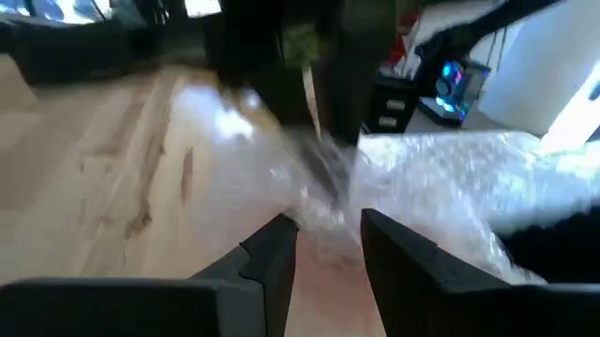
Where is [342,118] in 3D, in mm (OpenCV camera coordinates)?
(18, -24, 138)

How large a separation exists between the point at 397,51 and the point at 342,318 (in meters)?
0.183

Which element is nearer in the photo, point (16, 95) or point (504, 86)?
point (16, 95)

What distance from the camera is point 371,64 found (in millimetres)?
128

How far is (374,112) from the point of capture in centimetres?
70.6

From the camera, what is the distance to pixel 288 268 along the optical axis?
0.078 meters

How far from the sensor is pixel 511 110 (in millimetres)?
2962

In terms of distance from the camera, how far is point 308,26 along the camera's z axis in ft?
0.399

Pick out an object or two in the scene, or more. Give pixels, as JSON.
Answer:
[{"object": "bubble wrap", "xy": [323, 213]}]

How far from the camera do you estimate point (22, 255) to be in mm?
212

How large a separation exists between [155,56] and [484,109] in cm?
365.6

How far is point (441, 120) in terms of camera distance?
2713 mm

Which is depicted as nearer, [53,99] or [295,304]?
[295,304]

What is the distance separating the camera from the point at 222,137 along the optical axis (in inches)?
15.87

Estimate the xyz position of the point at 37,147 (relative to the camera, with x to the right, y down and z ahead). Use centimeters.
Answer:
(-27.4, -2.5, 30.9)

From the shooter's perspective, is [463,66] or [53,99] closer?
[53,99]

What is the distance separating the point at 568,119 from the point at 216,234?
11.435 ft

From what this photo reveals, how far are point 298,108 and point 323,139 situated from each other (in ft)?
0.063
